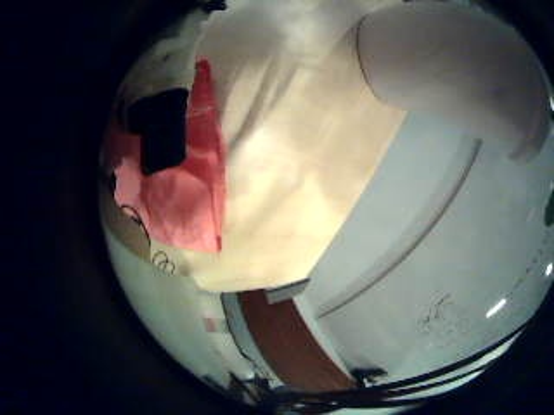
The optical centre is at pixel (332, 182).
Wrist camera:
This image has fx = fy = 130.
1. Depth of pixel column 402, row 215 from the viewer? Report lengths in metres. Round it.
It's 0.60 metres away.
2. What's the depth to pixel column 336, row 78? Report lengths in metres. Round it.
Pixel column 336, row 78 sits about 0.12 metres away.
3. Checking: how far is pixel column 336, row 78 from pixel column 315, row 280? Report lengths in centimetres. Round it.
I get 137 centimetres.
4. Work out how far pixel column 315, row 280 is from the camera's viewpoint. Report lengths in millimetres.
Pixel column 315, row 280 sits about 1015 millimetres away.
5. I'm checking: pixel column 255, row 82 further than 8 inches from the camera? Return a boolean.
false
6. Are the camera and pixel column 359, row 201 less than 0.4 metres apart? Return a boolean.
false
